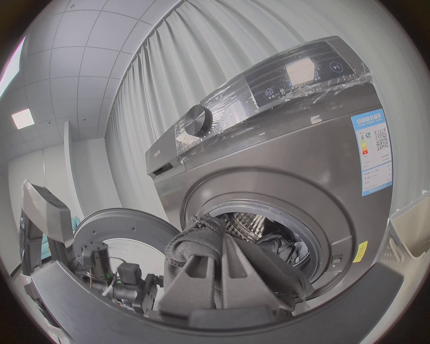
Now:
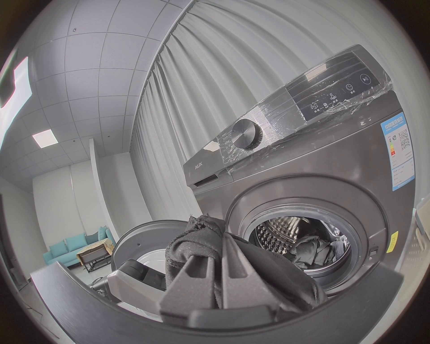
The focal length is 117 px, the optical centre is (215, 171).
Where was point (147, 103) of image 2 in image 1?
[127, 88]
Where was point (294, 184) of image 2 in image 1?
[245, 178]
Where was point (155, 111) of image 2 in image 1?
[134, 97]
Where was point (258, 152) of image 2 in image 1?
[208, 140]
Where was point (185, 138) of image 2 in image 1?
[159, 127]
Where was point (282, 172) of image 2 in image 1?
[231, 164]
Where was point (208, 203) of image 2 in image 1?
[165, 193]
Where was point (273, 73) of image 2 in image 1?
hidden
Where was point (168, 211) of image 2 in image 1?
[140, 203]
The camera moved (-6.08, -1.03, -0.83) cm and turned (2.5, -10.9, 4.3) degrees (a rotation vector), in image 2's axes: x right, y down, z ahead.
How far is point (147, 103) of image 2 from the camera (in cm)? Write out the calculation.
In image 1: (127, 88)
Lens distortion: too large to triangulate
Depth ≈ 188.9 cm
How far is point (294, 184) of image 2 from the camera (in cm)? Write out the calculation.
In image 1: (245, 178)
Lens distortion: too large to triangulate
Depth ≈ 19.9 cm
